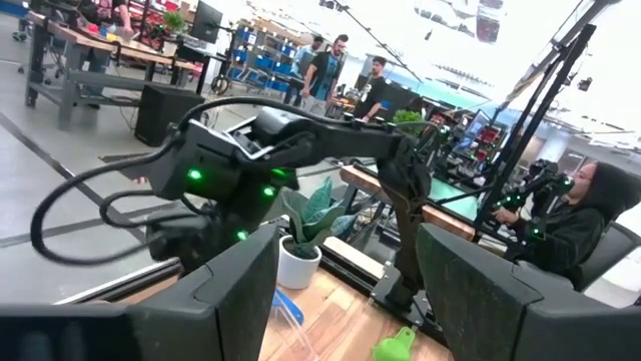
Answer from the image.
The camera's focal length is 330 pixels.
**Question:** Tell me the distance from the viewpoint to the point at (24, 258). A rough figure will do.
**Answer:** Around 153 centimeters.

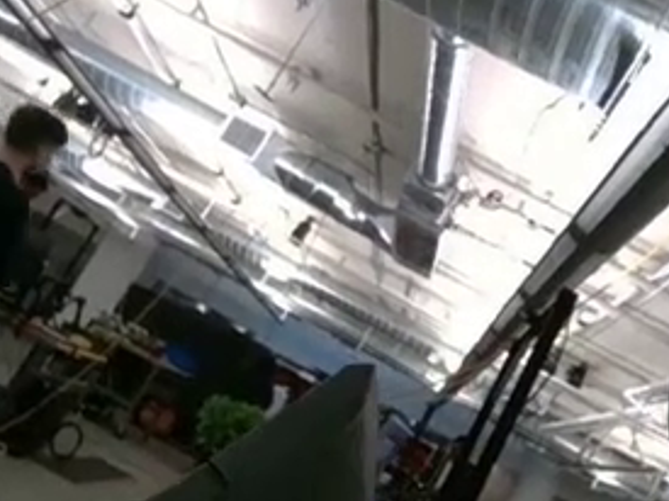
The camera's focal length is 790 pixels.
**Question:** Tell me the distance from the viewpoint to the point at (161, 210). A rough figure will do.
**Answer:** Around 564 centimeters.

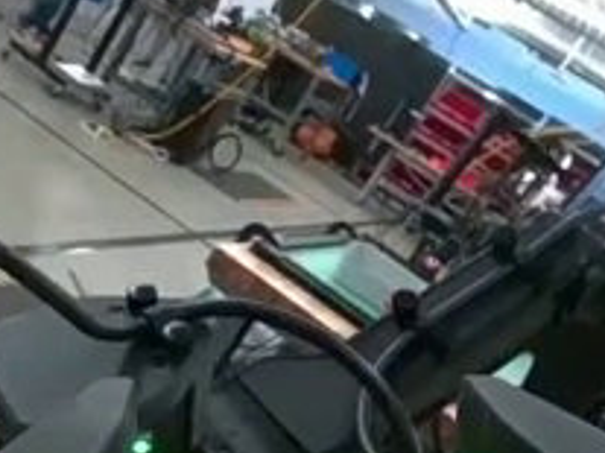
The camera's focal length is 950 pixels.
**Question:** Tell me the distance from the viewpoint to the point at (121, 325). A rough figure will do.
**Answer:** Around 32 centimeters.

